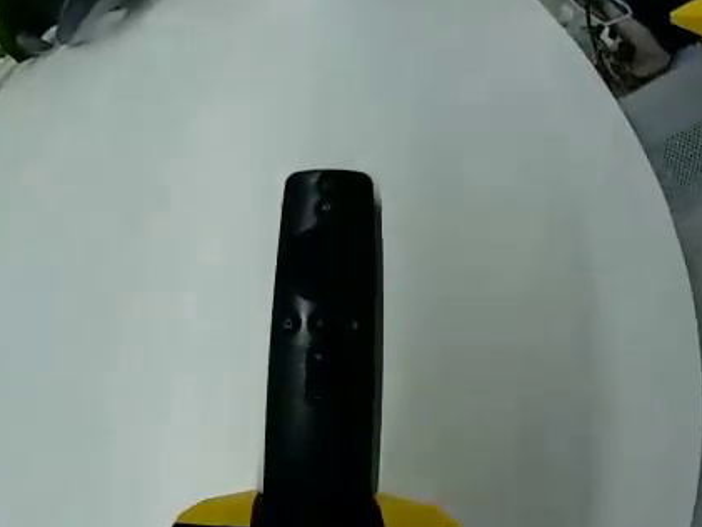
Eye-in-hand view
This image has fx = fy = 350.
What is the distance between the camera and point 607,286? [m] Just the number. 0.15
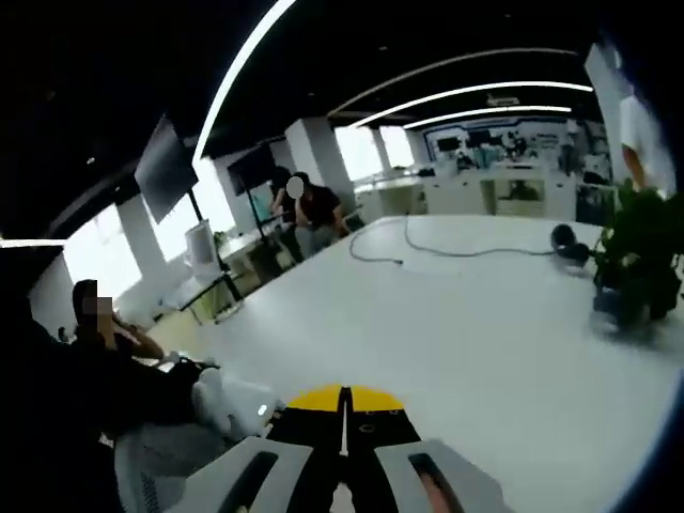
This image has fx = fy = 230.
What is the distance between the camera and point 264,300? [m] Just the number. 0.78
